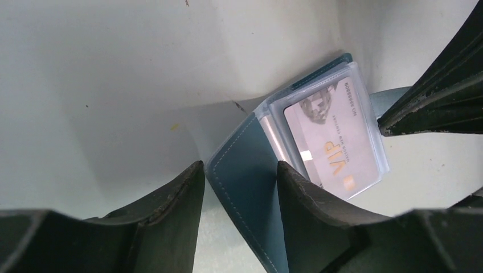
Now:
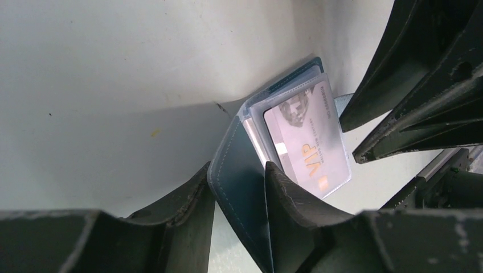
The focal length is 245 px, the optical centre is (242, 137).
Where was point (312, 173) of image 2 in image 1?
[336, 171]
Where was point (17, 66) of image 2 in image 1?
[65, 68]
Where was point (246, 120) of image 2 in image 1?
[265, 117]
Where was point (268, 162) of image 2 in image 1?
[280, 162]
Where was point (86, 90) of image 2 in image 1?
[118, 87]
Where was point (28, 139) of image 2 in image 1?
[71, 128]
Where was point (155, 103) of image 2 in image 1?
[177, 100]
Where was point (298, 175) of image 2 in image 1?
[320, 173]
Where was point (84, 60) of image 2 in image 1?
[116, 61]
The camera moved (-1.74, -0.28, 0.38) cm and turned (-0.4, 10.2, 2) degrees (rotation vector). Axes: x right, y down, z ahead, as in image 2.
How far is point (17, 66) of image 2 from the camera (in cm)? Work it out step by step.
Match in image 1: (65, 68)
Lens distortion: small
With the camera's turn undone = (65, 68) rotated by (0.4, -10.2, -2) degrees = (-16, 62)
Disparity in x = -16 - 17 = -33 px
Pixels from centre = -16 - 242 = -258 px
Depth = (focal length × move right - pixels from centre × move ahead) / disparity = (245 × (-1.74) - (-258) × 0.38) / (-33) = (-426.3 - (-98.04)) / (-33) = -328.26 / (-33) = 9.9 cm
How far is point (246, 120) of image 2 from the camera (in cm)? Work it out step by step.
Match in image 1: (265, 117)
Lens distortion: small
With the camera's turn undone = (265, 117) rotated by (0.4, -10.2, -2) degrees = (221, 115)
Disparity in x = 221 - 246 = -25 px
Pixels from centre = 221 - 242 = -21 px
Depth = (focal length × move right - pixels from centre × move ahead) / disparity = (245 × (-1.74) - (-21) × 0.38) / (-25) = (-426.3 - (-7.98)) / (-25) = -418.32 / (-25) = 16.7 cm
